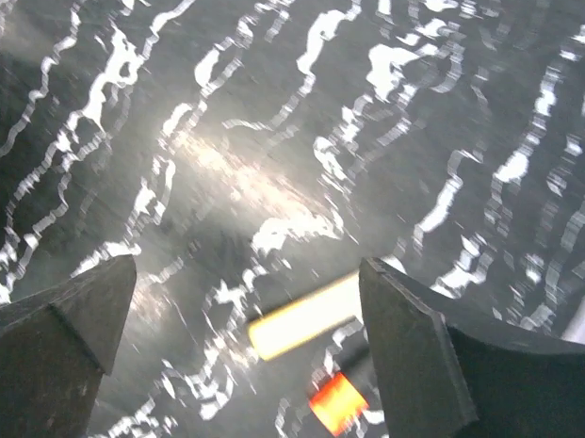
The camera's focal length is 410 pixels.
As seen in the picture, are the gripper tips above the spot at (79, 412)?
Yes.
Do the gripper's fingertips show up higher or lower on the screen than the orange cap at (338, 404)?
The gripper's fingertips are higher in the picture.
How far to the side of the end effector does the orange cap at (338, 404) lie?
5.9 cm right, approximately.
